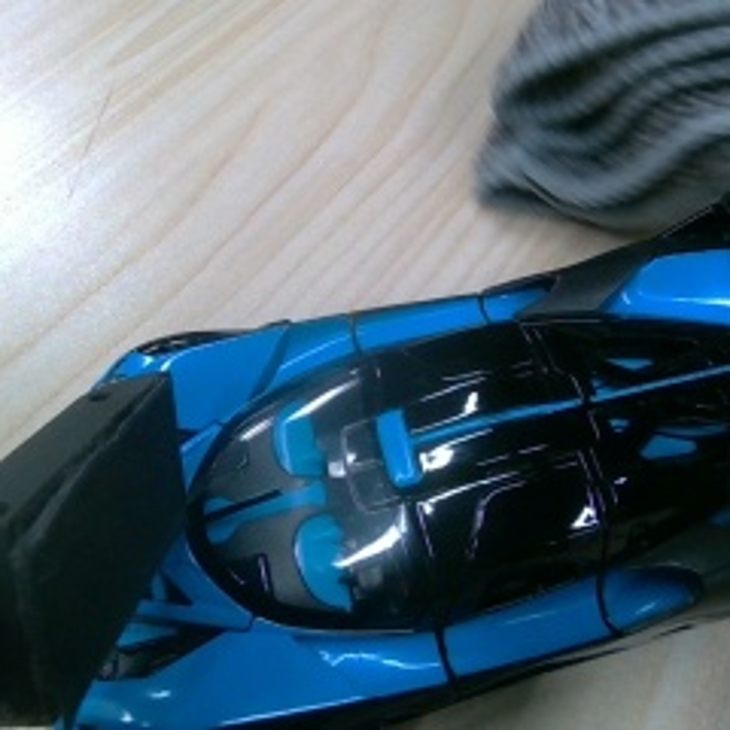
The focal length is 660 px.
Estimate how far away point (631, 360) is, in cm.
10.7
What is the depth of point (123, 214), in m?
0.16
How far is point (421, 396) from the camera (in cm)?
10.0
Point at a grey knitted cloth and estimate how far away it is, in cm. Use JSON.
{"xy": [676, 101], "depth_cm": 14.3}
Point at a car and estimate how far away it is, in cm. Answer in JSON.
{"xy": [457, 454], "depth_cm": 9.4}
